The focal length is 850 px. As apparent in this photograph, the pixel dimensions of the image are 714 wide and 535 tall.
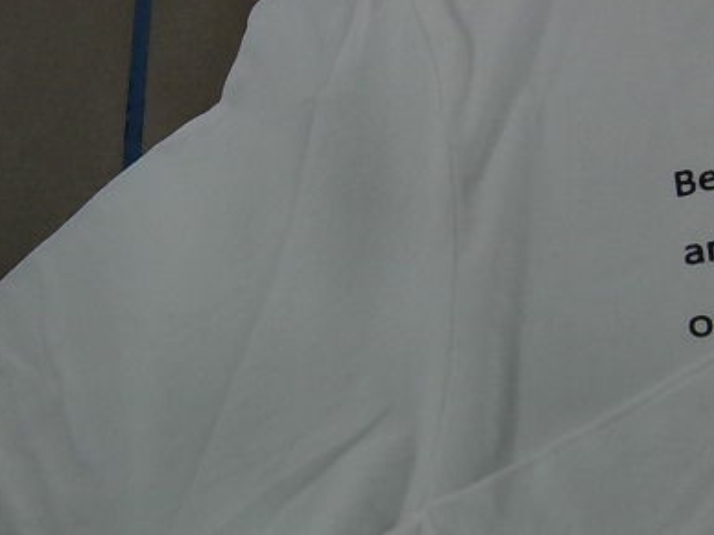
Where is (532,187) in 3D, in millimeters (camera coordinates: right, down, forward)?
(59, -27, 288)

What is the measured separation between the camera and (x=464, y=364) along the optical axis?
0.279m

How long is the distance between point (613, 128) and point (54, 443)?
0.249 metres

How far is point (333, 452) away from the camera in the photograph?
291mm

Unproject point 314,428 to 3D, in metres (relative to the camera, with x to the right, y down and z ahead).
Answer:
(-0.015, 0.057, 0.298)

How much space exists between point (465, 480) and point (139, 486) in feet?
0.432

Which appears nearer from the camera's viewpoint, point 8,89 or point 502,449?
point 502,449

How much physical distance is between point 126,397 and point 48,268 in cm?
7.9

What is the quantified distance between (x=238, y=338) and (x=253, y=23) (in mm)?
137

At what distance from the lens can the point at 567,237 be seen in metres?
0.277

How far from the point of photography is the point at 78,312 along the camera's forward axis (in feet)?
1.197

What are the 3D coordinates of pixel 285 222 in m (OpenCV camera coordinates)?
(-0.028, -0.017, 0.330)

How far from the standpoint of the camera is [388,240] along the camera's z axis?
0.307 meters

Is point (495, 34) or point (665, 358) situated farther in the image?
point (495, 34)

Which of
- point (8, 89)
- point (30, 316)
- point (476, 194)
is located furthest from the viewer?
point (8, 89)

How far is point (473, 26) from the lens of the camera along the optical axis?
31.8 centimetres

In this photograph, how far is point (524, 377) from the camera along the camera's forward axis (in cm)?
26.9

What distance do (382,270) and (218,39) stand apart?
14.1cm

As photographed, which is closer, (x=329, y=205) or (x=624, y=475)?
(x=624, y=475)

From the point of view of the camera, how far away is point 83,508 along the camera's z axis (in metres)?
0.333

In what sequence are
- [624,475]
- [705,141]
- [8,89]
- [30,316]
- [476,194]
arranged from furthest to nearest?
[8,89], [30,316], [476,194], [705,141], [624,475]

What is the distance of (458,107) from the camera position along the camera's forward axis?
1.018 feet

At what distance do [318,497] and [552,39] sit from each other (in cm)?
17.9
